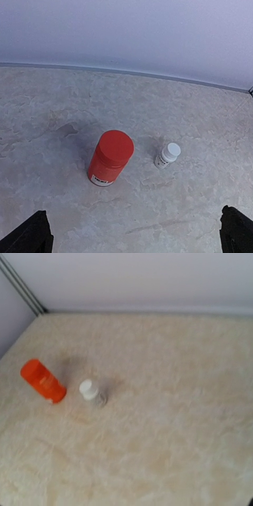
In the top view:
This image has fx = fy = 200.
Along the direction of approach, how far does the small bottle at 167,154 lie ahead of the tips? 0.250 metres.
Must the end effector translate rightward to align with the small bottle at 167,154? Yes.
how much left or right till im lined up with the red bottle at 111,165 Left: 0.031 metres.
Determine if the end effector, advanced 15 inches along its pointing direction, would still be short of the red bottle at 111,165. No.
